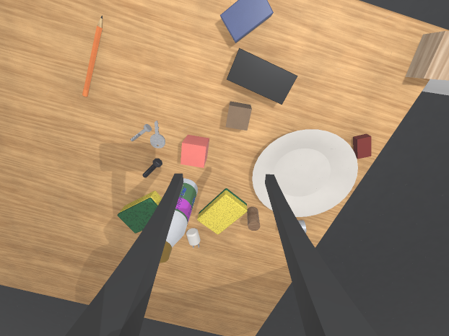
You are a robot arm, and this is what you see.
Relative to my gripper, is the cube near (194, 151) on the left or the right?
left
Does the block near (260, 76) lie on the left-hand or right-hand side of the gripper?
right
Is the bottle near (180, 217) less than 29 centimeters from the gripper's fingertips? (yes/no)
yes
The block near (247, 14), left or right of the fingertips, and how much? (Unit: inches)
right: 1.1 inches
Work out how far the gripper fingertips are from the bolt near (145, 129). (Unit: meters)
0.234 meters
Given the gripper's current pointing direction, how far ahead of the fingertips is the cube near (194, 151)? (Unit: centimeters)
15.4 centimeters
